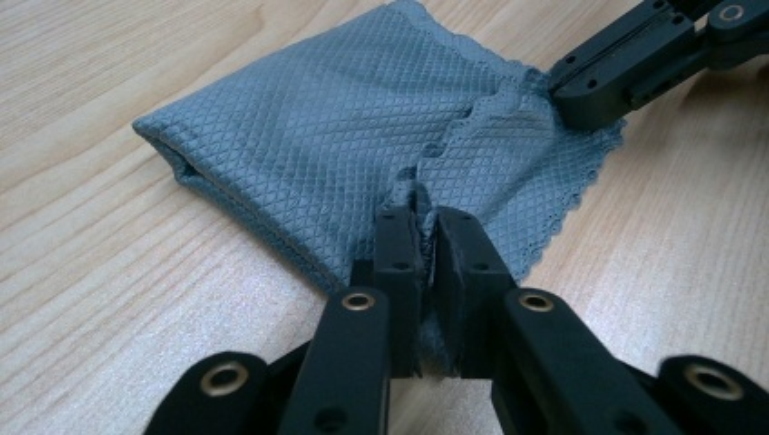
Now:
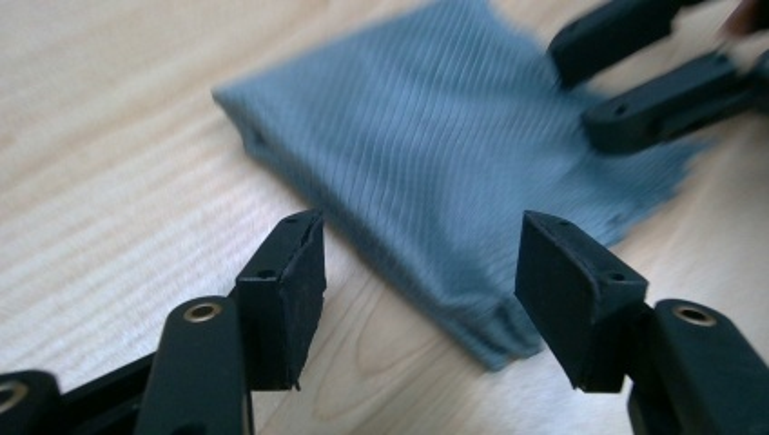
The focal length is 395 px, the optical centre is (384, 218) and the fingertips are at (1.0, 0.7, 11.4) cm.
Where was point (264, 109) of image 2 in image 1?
[187, 134]
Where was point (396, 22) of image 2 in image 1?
[330, 31]
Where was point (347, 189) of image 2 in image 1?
[281, 206]
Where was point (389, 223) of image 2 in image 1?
[328, 238]
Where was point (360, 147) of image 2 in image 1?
[293, 159]
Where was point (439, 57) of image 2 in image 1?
[378, 59]
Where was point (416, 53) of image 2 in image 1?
[351, 58]
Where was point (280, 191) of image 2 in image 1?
[217, 218]
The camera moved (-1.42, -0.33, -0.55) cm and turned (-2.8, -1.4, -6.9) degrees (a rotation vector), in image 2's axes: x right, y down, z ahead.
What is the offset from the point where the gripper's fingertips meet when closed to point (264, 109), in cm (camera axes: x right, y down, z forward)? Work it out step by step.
Match in image 1: (187, 134)
Lens distortion: small
Corrected for the turn = (187, 134) rotated by (2.8, 1.4, 6.9) degrees = (209, 92)
Shift in x = 209 − 264 = -55 px
Pixels from centre = 209 − 384 = -175 px
Depth = (focal length × move right − pixels from centre × move ahead) / shift = (395 × (-1.42) − (-175) × (-0.55)) / (-55) = (-560.9 − 96.25) / (-55) = -657.15 / (-55) = 11.9 cm
Right of the camera = (x − centre x) × depth / focal length = (264 − 384) × 11.9 / 395 = -3.6 cm
Down from the camera = (y − centre y) × depth / focal length = (109 − 218) × 11.9 / 395 = -3.3 cm
Offset = (right, down, depth) − fingertips = (-3.6, -3.3, 11.9) − (1.0, 0.7, 11.4) = (-4.6, -4.0, 0.5) cm
Between the fingers? no
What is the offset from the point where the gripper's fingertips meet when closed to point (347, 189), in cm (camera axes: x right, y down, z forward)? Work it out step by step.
Match in image 1: (281, 206)
Lens distortion: small
Corrected for the turn = (281, 206) rotated by (2.8, 1.4, 6.9) degrees = (294, 175)
Shift in x = 294 − 347 = -53 px
Pixels from centre = 294 − 384 = -90 px
Depth = (focal length × move right − pixels from centre × move ahead) / shift = (395 × (-1.42) − (-90) × (-0.55)) / (-53) = (-560.9 − 49.5) / (-53) = -610.4 / (-53) = 11.5 cm
Right of the camera = (x − centre x) × depth / focal length = (347 − 384) × 11.5 / 395 = -1.1 cm
Down from the camera = (y − centre y) × depth / focal length = (189 − 218) × 11.5 / 395 = -0.8 cm
Offset = (right, down, depth) − fingertips = (-1.1, -0.8, 11.5) − (1.0, 0.7, 11.4) = (-2.1, -1.5, 0.1) cm
Between the fingers? maybe
